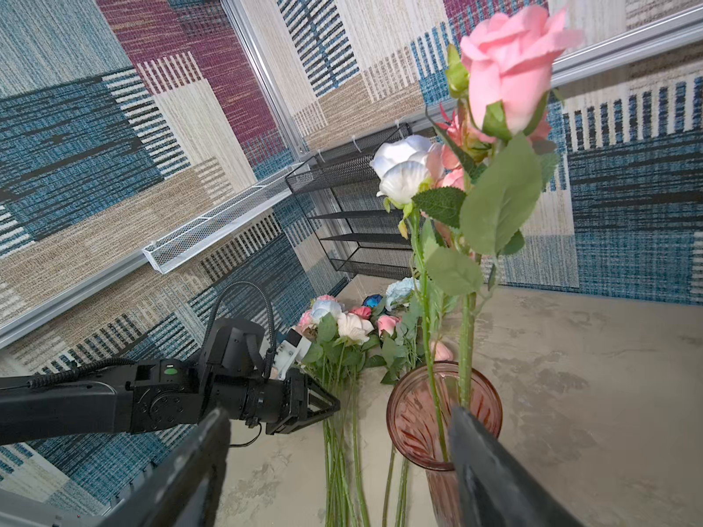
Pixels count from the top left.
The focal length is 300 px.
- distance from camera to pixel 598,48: 37.9 cm
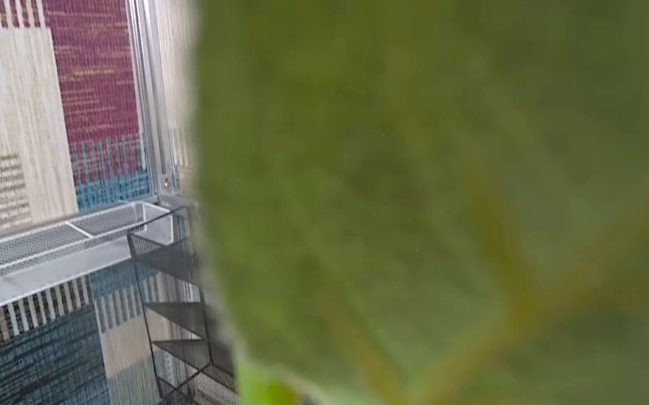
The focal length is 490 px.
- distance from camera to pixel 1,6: 61.6 cm
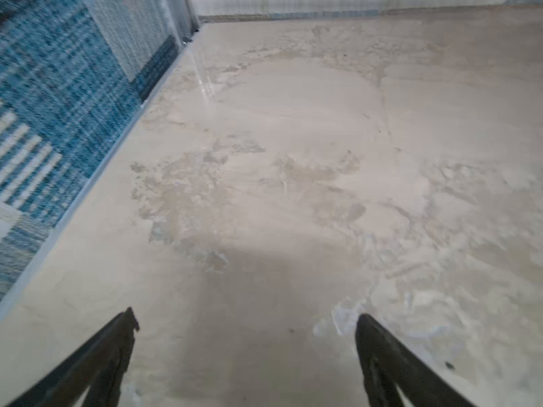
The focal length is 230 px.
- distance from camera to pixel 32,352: 14.0 cm
